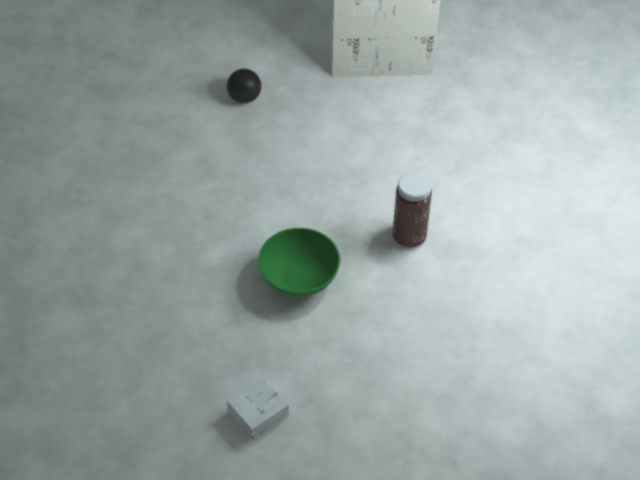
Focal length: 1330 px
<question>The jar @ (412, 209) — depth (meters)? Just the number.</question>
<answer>2.24</answer>
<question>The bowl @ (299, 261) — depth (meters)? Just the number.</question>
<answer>2.30</answer>
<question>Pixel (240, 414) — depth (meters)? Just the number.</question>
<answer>2.07</answer>
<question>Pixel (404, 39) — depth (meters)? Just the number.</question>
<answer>2.52</answer>
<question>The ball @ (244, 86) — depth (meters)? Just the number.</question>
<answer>2.49</answer>
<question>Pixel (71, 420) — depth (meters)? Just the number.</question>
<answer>2.10</answer>
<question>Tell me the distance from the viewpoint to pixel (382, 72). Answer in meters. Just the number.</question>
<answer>2.58</answer>
